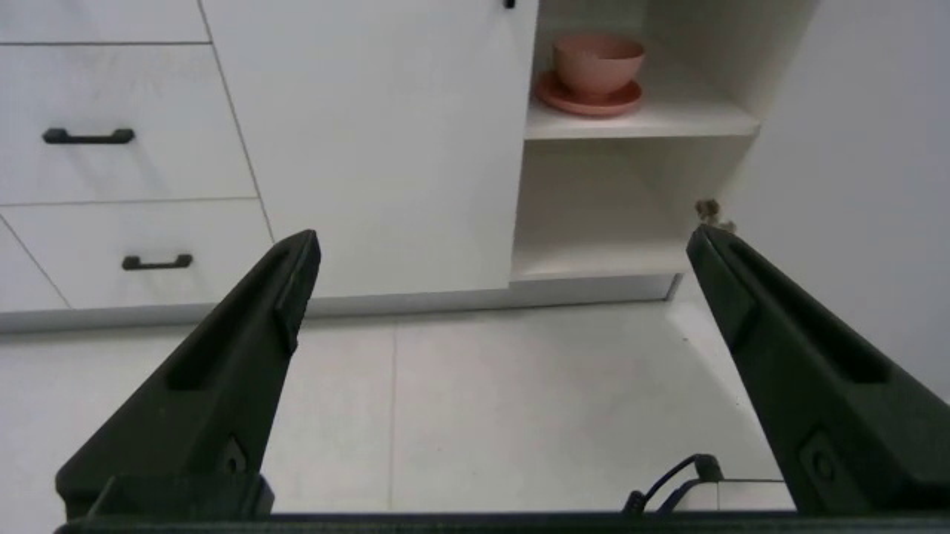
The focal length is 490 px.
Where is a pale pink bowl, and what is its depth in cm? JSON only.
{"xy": [604, 68], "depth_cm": 72.1}
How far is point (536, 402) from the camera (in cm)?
82.8
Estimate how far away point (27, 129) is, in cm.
62.6
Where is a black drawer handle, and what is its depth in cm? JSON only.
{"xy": [57, 135], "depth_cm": 61.8}
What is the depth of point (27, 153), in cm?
64.6
